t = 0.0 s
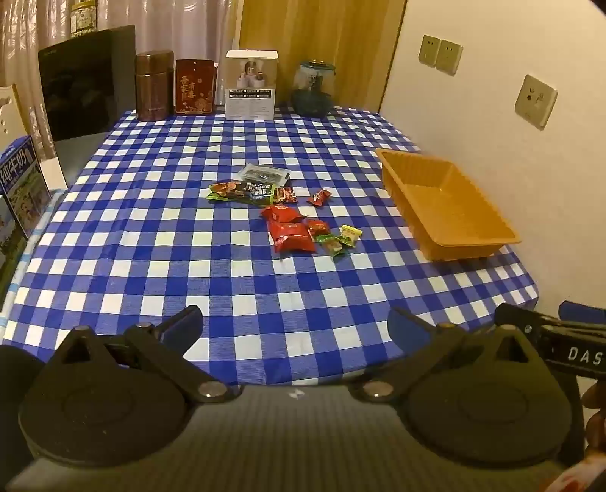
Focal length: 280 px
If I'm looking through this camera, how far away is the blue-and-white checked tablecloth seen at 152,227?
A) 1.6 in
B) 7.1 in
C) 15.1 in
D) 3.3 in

C

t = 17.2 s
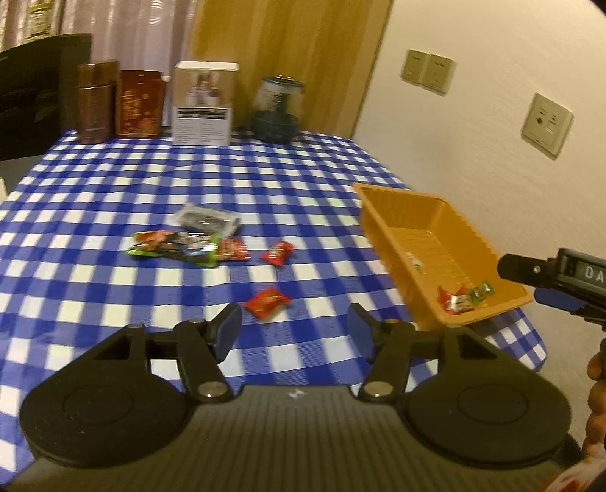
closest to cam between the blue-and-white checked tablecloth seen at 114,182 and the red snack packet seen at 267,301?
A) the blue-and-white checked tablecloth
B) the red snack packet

B

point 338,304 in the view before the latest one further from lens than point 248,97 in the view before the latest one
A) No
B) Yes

A

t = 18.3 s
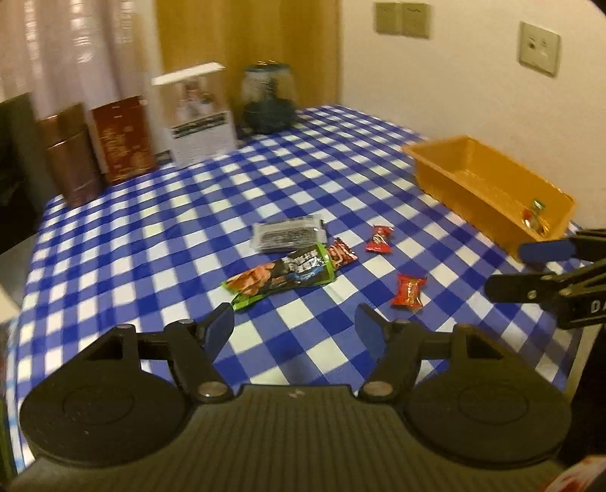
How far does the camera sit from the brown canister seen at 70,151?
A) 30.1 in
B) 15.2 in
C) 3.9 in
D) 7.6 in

B

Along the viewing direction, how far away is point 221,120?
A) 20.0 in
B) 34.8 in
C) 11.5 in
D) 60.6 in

A

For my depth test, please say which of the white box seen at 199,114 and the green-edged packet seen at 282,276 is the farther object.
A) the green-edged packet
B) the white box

B

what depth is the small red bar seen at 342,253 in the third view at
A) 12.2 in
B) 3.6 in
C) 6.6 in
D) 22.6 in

A

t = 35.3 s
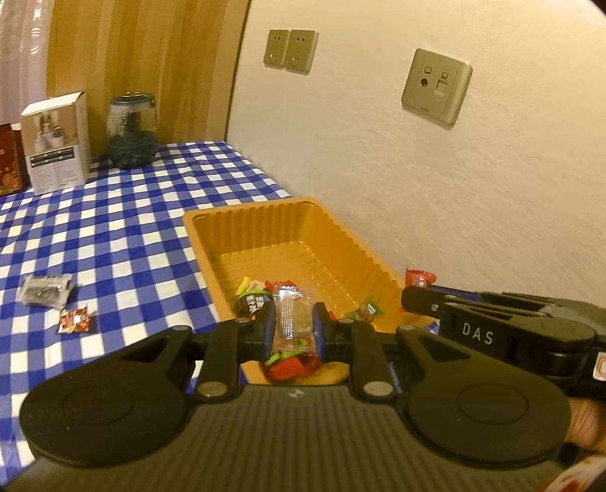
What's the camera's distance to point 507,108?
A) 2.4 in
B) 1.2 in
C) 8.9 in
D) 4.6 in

C

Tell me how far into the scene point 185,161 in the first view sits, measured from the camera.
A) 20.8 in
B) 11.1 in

A

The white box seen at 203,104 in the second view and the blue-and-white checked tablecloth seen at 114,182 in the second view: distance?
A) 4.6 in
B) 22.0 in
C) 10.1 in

C

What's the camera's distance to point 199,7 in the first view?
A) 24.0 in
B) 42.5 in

B

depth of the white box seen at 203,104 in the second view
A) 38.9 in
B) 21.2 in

B

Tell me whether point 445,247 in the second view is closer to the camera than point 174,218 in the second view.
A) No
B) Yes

A

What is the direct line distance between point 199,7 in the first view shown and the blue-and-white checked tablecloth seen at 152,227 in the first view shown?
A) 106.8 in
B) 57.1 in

B

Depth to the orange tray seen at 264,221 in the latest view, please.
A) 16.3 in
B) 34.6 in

A

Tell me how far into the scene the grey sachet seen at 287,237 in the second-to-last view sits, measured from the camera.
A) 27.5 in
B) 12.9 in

B

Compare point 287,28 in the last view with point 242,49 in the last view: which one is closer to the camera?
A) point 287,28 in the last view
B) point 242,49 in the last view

A

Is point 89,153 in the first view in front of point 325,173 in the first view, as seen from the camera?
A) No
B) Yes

A

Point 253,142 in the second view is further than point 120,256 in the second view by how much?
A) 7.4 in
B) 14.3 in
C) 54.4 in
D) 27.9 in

B

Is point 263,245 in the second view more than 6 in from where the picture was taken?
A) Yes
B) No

A

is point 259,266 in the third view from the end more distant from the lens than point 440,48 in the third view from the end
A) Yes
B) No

B

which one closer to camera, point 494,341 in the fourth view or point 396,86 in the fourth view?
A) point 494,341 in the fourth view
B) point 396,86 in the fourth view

A

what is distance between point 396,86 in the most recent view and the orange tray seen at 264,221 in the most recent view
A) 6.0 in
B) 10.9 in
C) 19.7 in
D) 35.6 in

B

